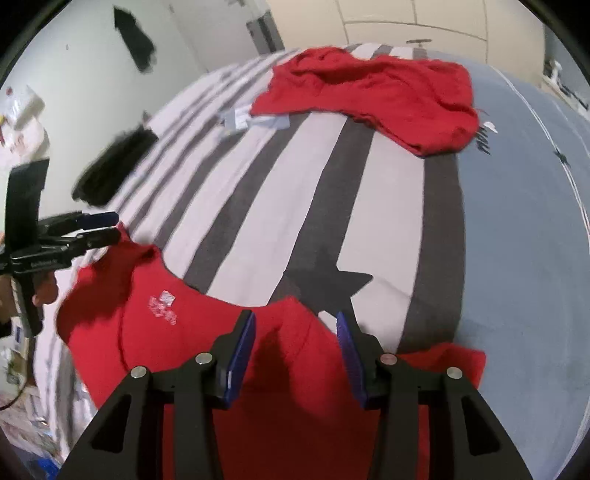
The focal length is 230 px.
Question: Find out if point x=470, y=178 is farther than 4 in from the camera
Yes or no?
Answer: Yes.

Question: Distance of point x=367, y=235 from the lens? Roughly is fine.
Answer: Around 0.18 m.

